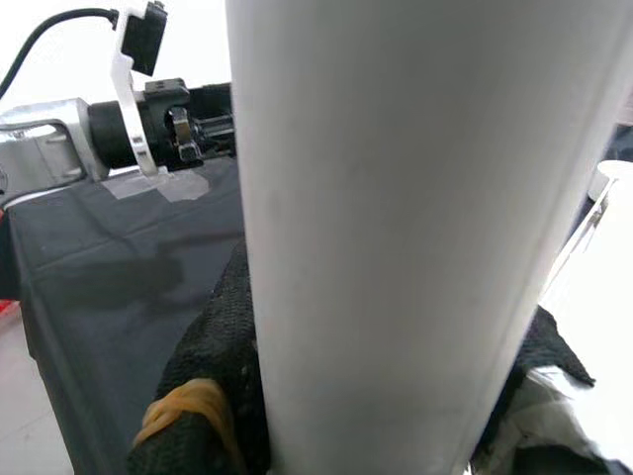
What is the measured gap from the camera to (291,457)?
62mm

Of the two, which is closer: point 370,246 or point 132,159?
point 370,246

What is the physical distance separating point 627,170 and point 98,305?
459 mm

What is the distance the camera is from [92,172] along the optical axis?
243mm

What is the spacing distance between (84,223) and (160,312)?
15.8 cm

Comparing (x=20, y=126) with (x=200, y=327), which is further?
(x=20, y=126)

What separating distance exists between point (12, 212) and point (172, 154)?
0.855 feet

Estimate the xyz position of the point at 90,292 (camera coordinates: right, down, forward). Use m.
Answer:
(-0.179, 0.049, 0.307)

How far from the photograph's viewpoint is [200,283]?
314mm

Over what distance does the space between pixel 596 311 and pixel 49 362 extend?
343 mm

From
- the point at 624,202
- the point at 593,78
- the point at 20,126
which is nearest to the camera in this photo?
the point at 593,78

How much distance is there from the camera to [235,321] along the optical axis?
0.065 metres

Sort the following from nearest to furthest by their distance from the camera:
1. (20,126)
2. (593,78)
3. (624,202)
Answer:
(593,78) → (20,126) → (624,202)

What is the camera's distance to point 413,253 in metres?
0.053

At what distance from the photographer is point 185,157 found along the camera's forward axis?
24.9cm

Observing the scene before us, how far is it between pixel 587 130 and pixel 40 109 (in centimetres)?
27.2

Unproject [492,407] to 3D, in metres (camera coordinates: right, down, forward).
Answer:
(0.026, 0.027, 0.059)

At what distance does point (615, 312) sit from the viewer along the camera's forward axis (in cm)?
23.2

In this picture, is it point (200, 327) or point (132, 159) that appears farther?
point (132, 159)

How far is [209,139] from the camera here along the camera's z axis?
26.6 centimetres

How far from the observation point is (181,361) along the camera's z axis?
61 millimetres

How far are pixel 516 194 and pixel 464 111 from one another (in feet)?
0.043

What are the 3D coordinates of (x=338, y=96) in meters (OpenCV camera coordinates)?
(0.002, -0.016, 0.047)
